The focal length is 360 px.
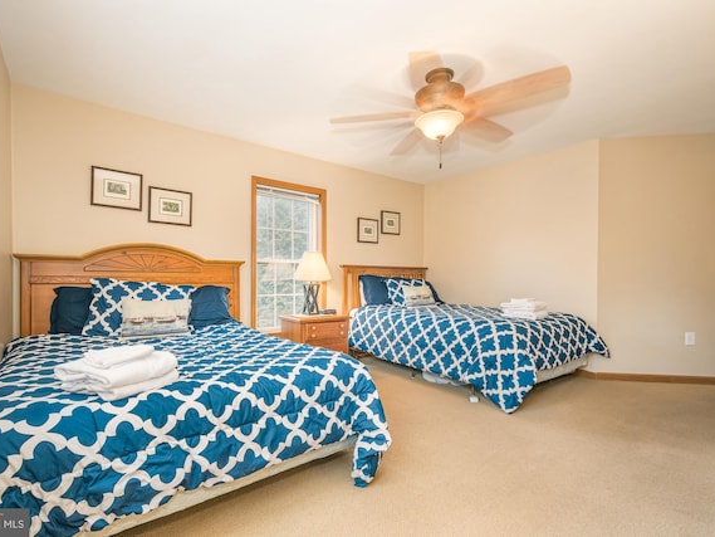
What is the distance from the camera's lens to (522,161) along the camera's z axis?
4.36 metres

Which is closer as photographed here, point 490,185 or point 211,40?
point 211,40

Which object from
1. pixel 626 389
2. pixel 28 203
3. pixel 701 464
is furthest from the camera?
pixel 626 389

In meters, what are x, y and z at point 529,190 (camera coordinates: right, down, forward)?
(2.00, -0.91, 4.29)

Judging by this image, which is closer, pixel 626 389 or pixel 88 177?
pixel 88 177

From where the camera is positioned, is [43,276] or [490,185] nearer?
[43,276]

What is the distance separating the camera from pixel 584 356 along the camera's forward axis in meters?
3.77

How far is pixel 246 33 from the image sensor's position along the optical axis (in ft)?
6.82

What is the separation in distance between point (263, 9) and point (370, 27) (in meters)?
0.58

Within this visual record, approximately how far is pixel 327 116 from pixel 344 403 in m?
2.41

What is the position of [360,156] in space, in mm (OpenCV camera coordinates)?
(24, -1294, 4179)

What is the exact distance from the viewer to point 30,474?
1054mm

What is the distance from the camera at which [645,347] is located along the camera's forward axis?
373 centimetres

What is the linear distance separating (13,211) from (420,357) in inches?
137

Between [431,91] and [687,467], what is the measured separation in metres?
2.69

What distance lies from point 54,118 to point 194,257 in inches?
57.6

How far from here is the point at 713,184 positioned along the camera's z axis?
3683 mm

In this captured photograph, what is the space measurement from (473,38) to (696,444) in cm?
282

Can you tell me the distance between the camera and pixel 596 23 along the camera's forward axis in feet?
6.65

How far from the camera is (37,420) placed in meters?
1.11

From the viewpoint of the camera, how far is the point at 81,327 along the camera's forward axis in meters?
2.41

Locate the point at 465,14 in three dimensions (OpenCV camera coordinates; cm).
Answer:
(57, -134, 193)

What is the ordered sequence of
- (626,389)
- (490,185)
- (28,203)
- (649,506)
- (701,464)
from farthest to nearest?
(490,185) → (626,389) → (28,203) → (701,464) → (649,506)
